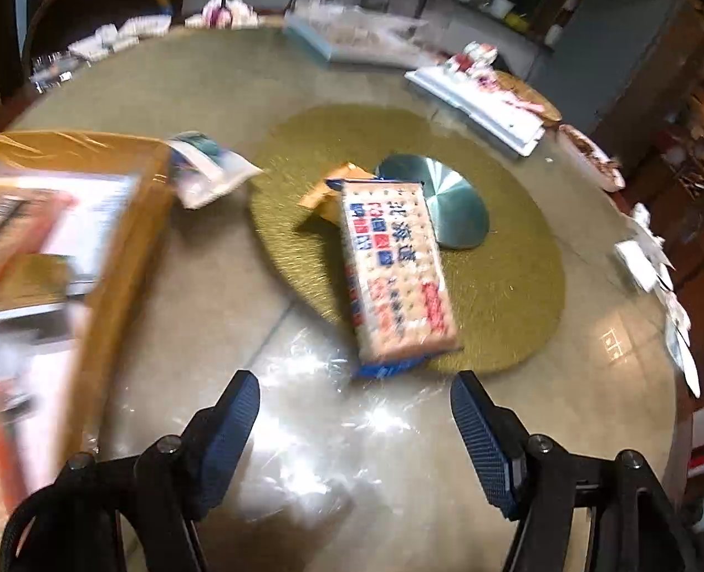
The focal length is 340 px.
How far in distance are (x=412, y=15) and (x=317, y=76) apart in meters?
1.098

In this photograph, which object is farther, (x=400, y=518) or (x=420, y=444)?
(x=420, y=444)

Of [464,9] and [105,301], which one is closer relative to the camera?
[105,301]

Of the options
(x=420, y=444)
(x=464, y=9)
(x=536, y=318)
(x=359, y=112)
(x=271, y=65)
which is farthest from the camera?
(x=464, y=9)

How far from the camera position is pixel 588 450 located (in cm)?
23.1

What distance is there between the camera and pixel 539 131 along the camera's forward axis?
540mm

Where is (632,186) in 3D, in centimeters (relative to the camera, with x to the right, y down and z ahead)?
(148.6, -52.7, 129.9)

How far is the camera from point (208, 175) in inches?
8.07

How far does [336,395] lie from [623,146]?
5.988 ft

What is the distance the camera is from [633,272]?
1.254 feet

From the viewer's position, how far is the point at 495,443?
0.078 m

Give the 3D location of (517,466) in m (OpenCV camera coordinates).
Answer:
(0.040, 0.044, 0.068)

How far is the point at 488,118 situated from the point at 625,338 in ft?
1.213

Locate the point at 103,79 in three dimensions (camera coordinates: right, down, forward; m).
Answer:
(-0.337, -0.278, 0.305)

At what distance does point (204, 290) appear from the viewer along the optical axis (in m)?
0.215

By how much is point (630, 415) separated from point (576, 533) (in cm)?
16.0

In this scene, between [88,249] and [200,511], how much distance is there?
18.1 cm

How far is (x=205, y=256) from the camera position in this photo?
228 millimetres

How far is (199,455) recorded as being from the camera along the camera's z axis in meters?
0.071

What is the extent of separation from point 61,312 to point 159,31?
0.584m

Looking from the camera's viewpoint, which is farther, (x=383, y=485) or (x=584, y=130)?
(x=584, y=130)

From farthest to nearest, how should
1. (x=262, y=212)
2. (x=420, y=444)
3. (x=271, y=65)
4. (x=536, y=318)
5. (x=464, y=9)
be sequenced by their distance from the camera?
(x=464, y=9) > (x=271, y=65) > (x=536, y=318) > (x=262, y=212) > (x=420, y=444)

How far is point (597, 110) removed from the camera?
3.479 ft
